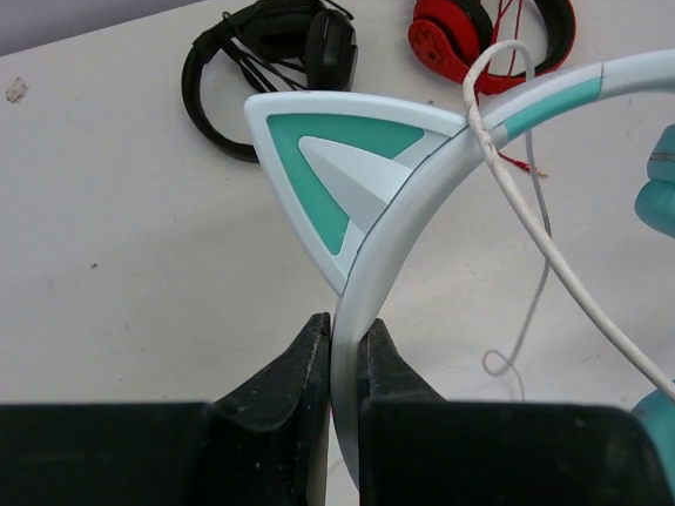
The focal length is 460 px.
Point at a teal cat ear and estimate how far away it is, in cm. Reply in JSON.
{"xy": [335, 164], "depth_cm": 11.6}
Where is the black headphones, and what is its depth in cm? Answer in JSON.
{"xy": [290, 26], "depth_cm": 47.0}
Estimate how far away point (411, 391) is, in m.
0.083
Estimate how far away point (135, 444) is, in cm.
3.2
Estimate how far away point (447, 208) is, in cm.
50.1
